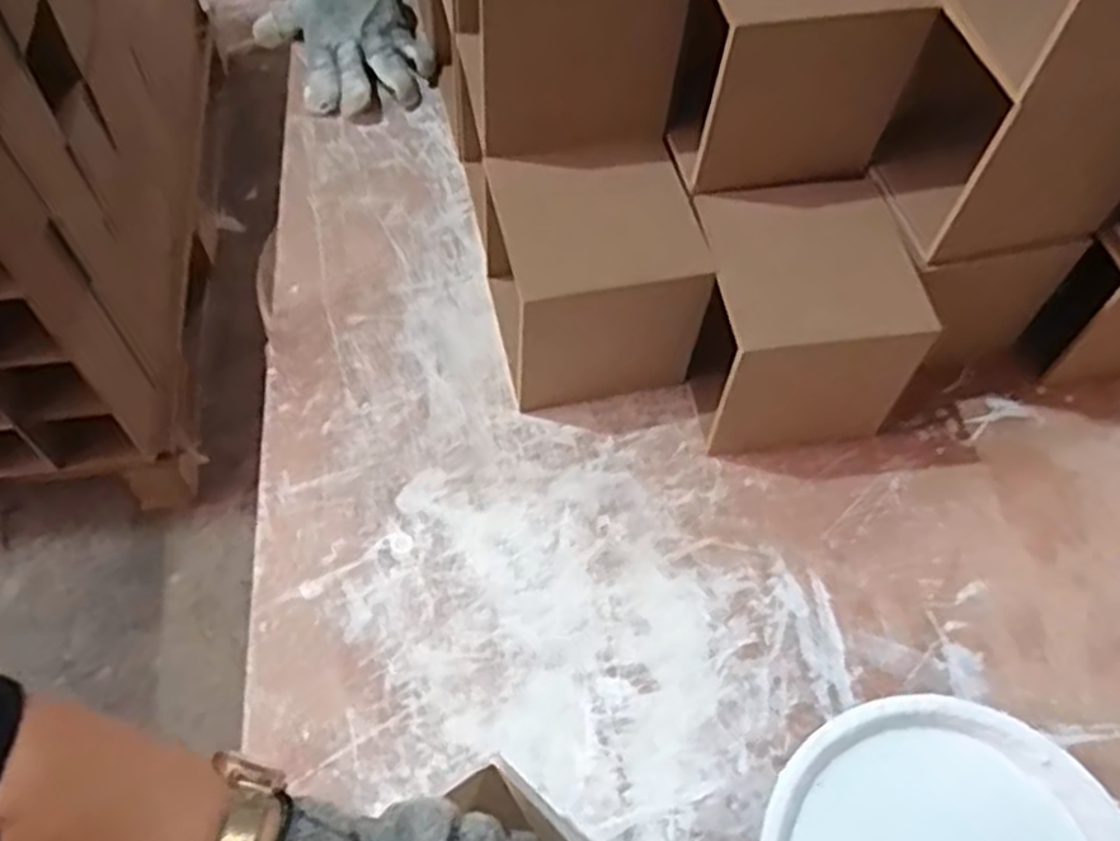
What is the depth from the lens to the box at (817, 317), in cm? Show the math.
Opposite edges: (817, 183), (817, 442)
True span across the view ~ 15.4 cm
Span in pixels = 442 - 183 = 259 px
Focal length ~ 910 px
Distance = focal length * true span / span in pixels = 910 * 15.4 / 259 = 54.1 cm
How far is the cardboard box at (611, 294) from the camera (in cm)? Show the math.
Opposite edges: (592, 154), (592, 400)
True span across the view ~ 14.6 cm
Span in pixels = 400 - 154 = 246 px
Distance = focal length * true span / span in pixels = 910 * 14.6 / 246 = 54.0 cm
